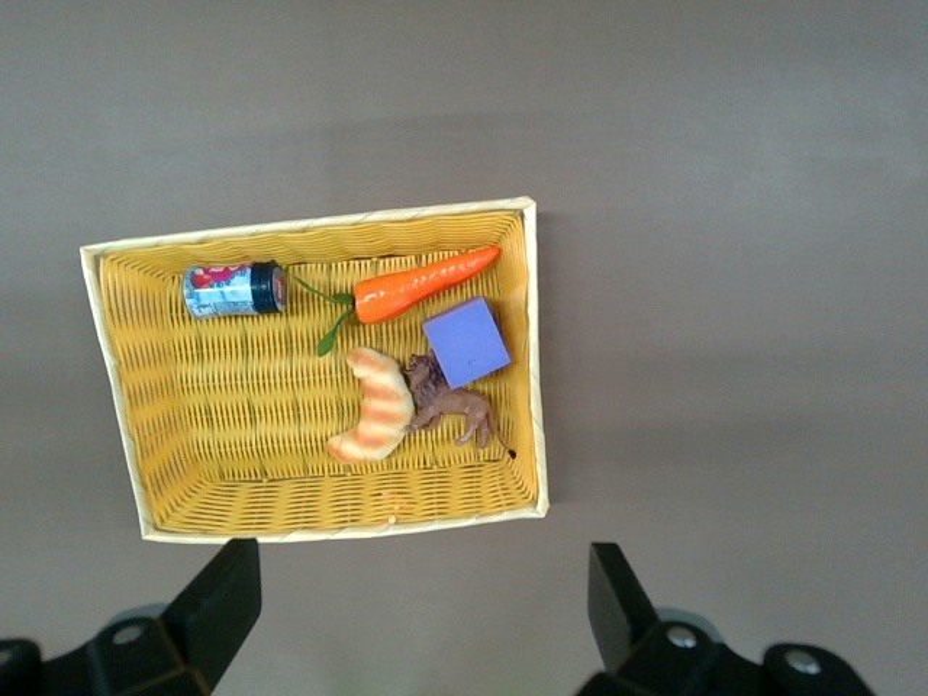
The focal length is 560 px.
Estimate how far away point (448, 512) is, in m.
0.531
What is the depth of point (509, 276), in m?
0.519
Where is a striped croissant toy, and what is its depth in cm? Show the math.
Pixel: (387, 409)
Opposite edges: (363, 460), (386, 356)
Span in the image = √((386 − 363)² + (460 − 356)²) = 107 px
Actual span ≈ 10.4 cm
Distance from the camera = focal length × actual span / span in the image = 560 × 10.4 / 107 = 54.4 cm
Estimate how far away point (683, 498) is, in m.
0.588
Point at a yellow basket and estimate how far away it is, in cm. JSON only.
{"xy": [229, 406], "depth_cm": 56.3}
